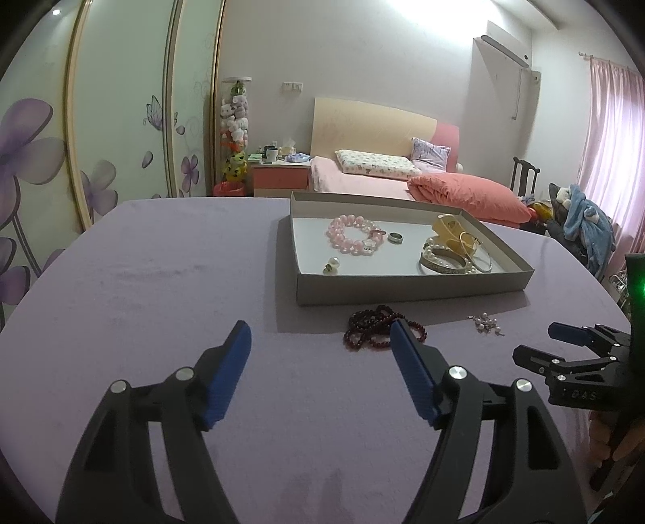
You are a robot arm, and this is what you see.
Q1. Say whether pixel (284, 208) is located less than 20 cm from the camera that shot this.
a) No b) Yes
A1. a)

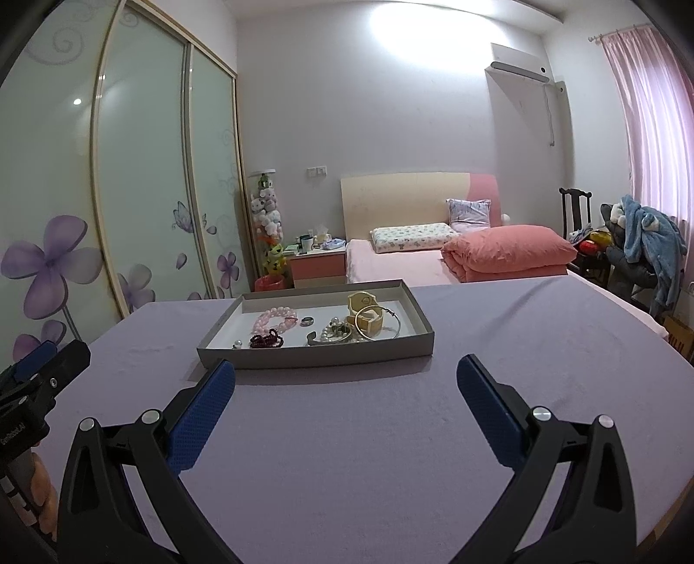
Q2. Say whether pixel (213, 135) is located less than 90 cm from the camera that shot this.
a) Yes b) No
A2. b)

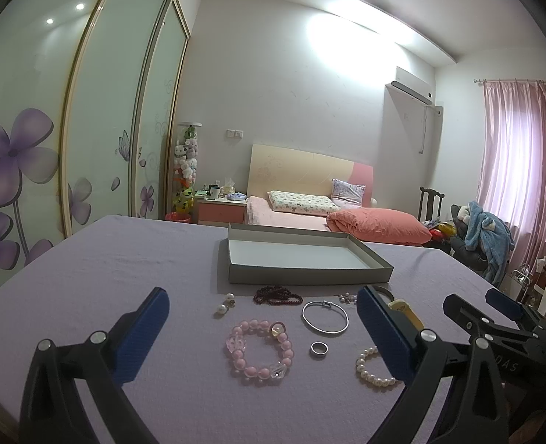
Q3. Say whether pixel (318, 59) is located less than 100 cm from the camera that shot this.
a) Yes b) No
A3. b)

